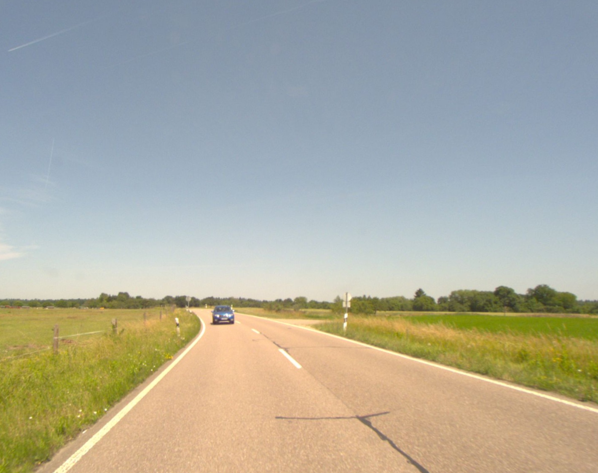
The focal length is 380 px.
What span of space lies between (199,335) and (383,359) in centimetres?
1268

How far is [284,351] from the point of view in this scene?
509 inches

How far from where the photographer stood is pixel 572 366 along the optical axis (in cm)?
881

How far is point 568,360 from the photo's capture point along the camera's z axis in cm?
866

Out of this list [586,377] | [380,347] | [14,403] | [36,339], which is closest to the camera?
[14,403]

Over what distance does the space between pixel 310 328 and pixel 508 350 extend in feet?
51.4

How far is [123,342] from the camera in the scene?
1282cm

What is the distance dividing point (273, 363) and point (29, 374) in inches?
235

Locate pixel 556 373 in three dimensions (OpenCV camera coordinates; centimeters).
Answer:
(520, 284, 837)

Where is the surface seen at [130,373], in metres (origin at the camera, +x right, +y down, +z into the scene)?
(-3.93, 3.11, 8.06)

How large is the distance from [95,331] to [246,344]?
49.2ft

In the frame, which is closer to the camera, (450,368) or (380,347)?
(450,368)

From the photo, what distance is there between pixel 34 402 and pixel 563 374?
9817mm

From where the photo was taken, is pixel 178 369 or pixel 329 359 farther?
pixel 329 359

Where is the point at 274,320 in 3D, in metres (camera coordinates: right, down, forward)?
(-2.36, 7.66, 34.87)

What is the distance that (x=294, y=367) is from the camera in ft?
32.0

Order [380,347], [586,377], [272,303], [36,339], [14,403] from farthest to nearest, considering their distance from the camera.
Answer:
1. [272,303]
2. [36,339]
3. [380,347]
4. [586,377]
5. [14,403]

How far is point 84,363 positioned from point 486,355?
1115 cm

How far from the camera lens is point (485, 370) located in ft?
28.4

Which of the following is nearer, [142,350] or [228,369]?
[228,369]

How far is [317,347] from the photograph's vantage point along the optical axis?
14076mm

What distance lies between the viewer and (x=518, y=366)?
32.7ft

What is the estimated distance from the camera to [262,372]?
29.2ft
